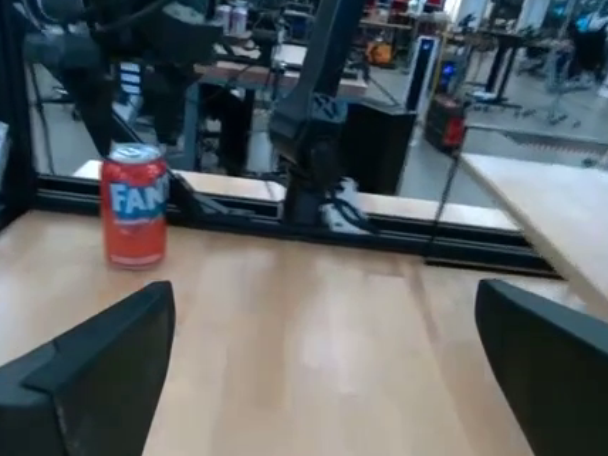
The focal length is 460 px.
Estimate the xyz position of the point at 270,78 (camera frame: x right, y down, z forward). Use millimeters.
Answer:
(-121, -529, 1640)

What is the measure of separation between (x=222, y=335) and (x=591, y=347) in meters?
0.364

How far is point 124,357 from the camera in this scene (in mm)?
78

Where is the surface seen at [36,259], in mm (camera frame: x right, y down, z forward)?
(-281, 33, 469)

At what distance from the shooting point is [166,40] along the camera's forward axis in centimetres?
39.7

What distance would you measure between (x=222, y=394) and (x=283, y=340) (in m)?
0.083

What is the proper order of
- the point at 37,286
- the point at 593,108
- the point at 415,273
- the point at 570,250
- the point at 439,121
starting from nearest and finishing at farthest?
the point at 570,250 → the point at 37,286 → the point at 415,273 → the point at 439,121 → the point at 593,108

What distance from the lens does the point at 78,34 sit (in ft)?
1.206

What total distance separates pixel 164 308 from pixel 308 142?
446 millimetres

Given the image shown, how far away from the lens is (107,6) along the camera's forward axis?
0.382 meters

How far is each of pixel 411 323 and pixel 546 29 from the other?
15.716ft

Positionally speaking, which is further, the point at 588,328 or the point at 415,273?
the point at 415,273

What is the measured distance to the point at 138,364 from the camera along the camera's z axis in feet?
0.277

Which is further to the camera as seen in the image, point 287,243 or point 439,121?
point 439,121

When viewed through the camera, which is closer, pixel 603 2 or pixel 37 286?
pixel 37 286

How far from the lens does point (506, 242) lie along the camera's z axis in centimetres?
62.4

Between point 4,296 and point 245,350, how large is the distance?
0.230 m

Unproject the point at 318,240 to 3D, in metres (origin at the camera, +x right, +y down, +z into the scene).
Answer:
(0.018, 0.016, 0.584)

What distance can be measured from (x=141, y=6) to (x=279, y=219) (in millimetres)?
292

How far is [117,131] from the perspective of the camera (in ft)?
1.500

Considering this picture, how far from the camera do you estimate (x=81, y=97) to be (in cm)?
40.2

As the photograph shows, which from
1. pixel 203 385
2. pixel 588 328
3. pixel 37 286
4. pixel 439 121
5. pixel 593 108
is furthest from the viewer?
pixel 593 108

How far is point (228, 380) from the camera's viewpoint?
36.5cm
